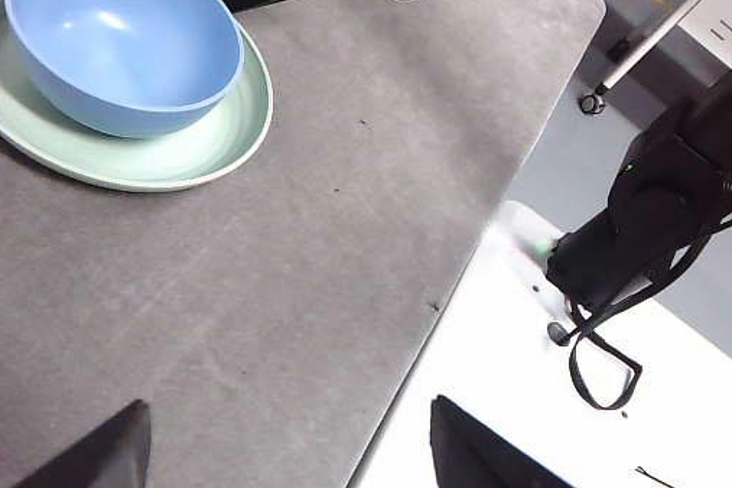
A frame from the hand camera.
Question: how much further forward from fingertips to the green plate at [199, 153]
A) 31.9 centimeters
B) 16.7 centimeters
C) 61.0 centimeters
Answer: A

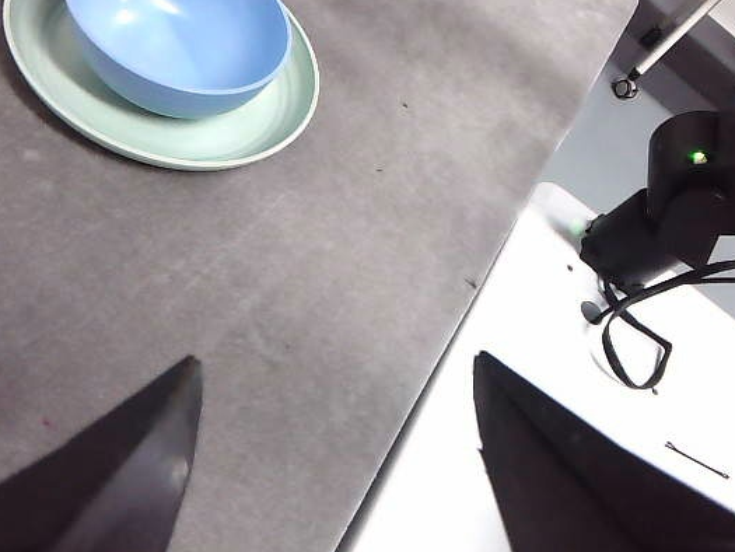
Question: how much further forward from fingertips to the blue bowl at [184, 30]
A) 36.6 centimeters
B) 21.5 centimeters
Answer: A

